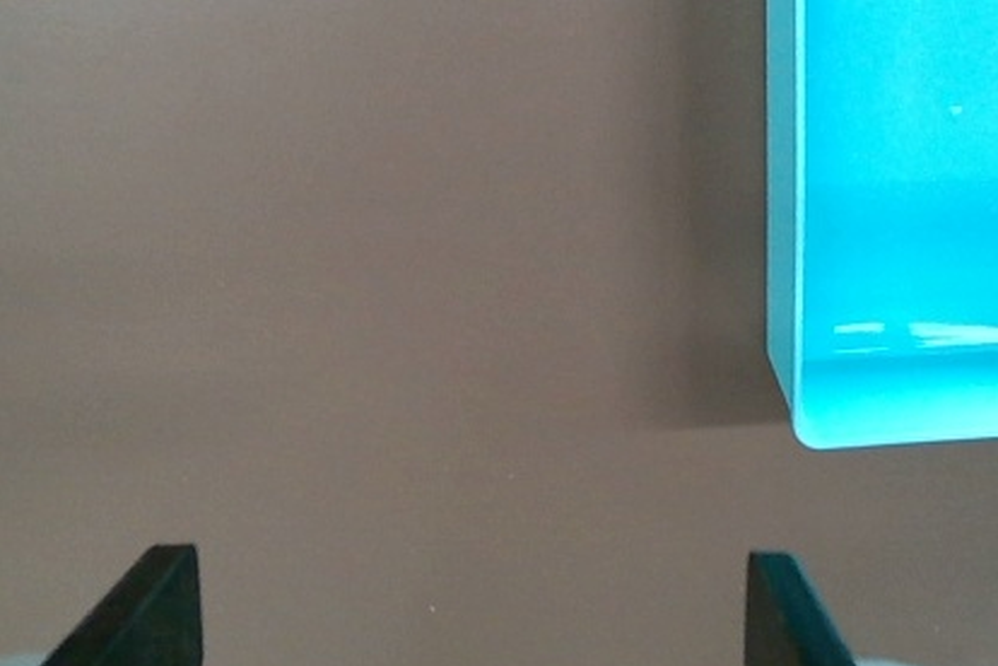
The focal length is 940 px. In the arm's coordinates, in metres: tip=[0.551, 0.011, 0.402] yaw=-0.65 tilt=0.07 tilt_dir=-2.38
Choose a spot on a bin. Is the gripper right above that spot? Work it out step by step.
Bin: pixel (789, 133)
Where the gripper would land: (526, 205)
Gap right in the picture ≈ 0.140 m
Gap up in the picture ≈ 0.047 m
Picture right, in the arm's axes = (cos(yaw), sin(yaw)) = (cos(-0.65), sin(-0.65)) = (0.796, -0.605)
Picture up, in the arm's axes = (-sin(yaw), cos(yaw)) = (0.605, 0.796)
Move = gap right * picture right + gap up * picture up = 0.140 * (0.796, -0.605) + 0.047 * (0.605, 0.796) = (0.140, -0.047) m
Target = tip + move = (0.551, 0.011) + (0.140, -0.047) = (0.691, -0.036) m
Distance to move = sqrt(0.140^2 + (-0.047)^2) = 0.148 m
Lined up (within 0.02 m)? 0.148 >= 0.02, so no
